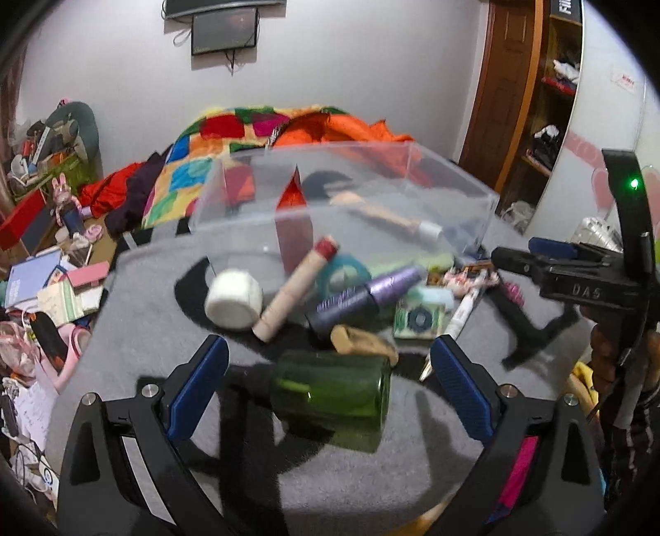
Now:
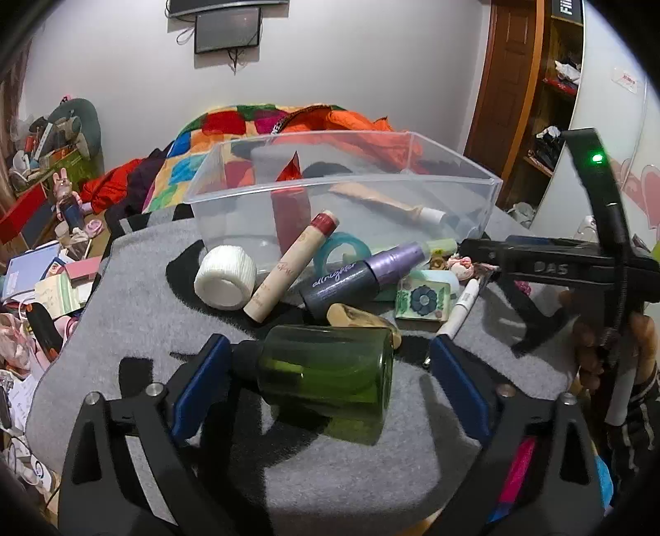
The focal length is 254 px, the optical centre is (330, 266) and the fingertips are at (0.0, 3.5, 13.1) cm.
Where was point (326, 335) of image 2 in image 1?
[330, 360]
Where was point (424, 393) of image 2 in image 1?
[419, 406]
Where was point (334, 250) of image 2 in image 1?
[336, 271]
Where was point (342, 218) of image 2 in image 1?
[343, 239]
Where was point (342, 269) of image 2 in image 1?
[344, 292]
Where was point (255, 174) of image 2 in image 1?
[255, 183]
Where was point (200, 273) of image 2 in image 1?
[211, 297]
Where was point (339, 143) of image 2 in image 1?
[339, 148]
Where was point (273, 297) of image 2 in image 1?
[280, 318]
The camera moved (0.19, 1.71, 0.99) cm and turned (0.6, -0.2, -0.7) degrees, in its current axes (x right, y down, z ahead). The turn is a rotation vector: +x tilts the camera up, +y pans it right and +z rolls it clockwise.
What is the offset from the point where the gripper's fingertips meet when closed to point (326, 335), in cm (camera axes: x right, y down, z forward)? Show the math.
Same point in image 1: (330, 360)
Lens distortion: too large to triangulate
Depth by eye ≈ 10.0 cm
Right of the camera = (x − centre x) × depth / focal length = (326 − 330) × 10.0 / 254 = -0.2 cm
Down from the camera = (y − centre y) × depth / focal length = (335 − 266) × 10.0 / 254 = 2.7 cm
From the fingertips = (right, down, depth) − fingertips = (-0.2, 2.7, 10.0) − (0.0, 3.5, 13.1) = (-0.2, -0.8, -3.1) cm
Is that point where the fingertips would close? maybe
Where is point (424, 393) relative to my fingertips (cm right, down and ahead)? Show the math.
Same point in image 1: (419, 406)
Lens distortion: too large to triangulate
Depth by eye ≈ 11.8 cm
Right of the camera ≈ 5.1 cm
Down from the camera ≈ 6.9 cm
From the fingertips = (right, down, depth) − fingertips = (5.1, 6.9, 11.8) − (0.0, 3.5, 13.1) = (5.1, 3.4, -1.3) cm
Is that point where the fingertips would close? no
